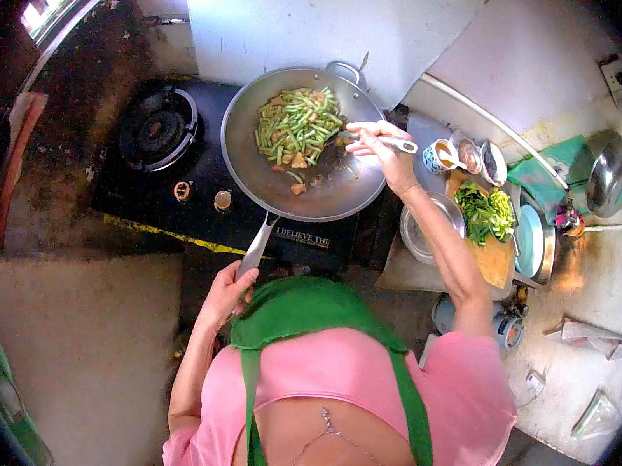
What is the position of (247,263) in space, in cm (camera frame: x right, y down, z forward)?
(-10.7, 5.0, 38.9)

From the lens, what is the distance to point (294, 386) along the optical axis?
187 mm

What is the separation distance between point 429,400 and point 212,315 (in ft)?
1.02

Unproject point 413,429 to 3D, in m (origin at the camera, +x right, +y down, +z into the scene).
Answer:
(0.085, 0.161, 0.132)

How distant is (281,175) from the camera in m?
0.51

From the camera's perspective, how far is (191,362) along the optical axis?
29.8cm

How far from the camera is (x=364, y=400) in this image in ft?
0.55

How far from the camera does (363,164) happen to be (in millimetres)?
529

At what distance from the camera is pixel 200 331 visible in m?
0.32

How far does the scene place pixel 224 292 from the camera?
34.5 cm

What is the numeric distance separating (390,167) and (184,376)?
44.8cm

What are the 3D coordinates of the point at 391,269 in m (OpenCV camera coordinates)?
(0.195, 0.089, 0.554)

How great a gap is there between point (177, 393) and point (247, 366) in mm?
212

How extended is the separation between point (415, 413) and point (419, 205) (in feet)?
0.90

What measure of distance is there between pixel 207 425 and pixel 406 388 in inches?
7.79

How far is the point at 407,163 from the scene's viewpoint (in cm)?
32.1

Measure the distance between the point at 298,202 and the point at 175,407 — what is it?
457mm

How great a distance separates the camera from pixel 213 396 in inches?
7.38
